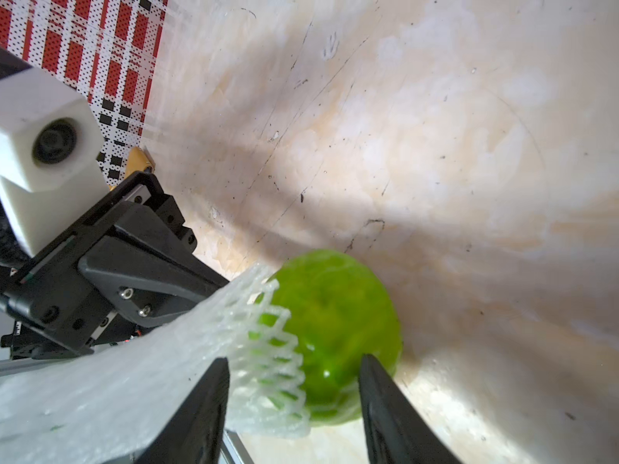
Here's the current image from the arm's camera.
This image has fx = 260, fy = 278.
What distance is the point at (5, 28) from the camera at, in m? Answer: 0.418 m
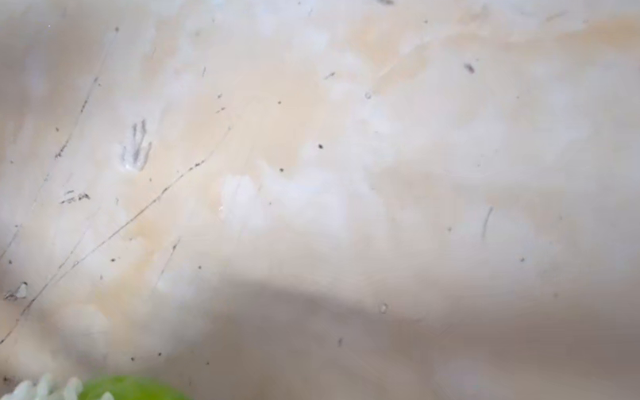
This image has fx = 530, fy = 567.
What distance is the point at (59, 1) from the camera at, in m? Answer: 0.233 m
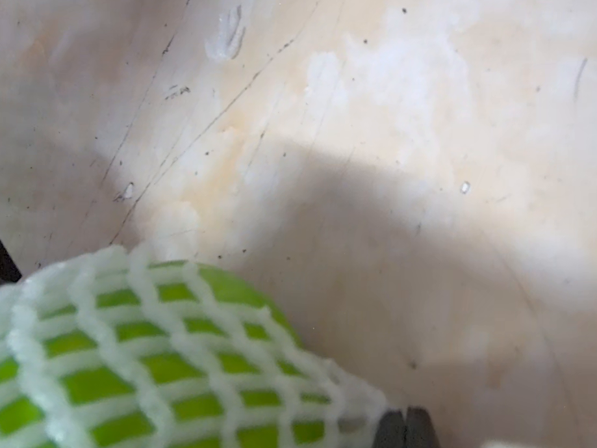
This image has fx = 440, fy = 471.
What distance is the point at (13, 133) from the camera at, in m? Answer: 0.301 m
